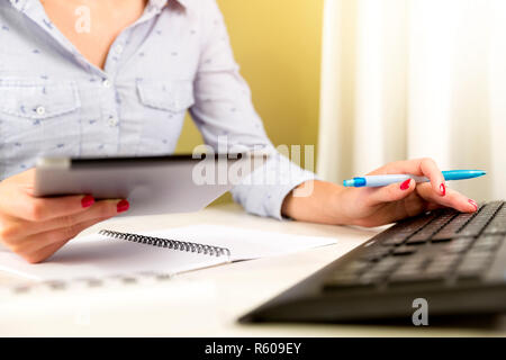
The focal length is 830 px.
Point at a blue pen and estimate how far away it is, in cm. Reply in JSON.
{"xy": [405, 177], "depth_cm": 89.4}
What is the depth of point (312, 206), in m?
1.005
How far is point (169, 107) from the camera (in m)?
1.171
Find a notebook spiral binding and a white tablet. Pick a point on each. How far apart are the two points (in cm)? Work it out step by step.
Notebook spiral binding: at (169, 243), depth ≈ 82.3 cm
White tablet: at (147, 180), depth ≈ 69.5 cm
Gap in the image plane ≈ 6.3 cm
Depth gap = 82.3 - 69.5 = 12.8 cm
Total distance = √(gap in the image plane² + depth gap²) = √(6.3² + 12.8²) = 14.3 cm
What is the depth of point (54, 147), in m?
1.061
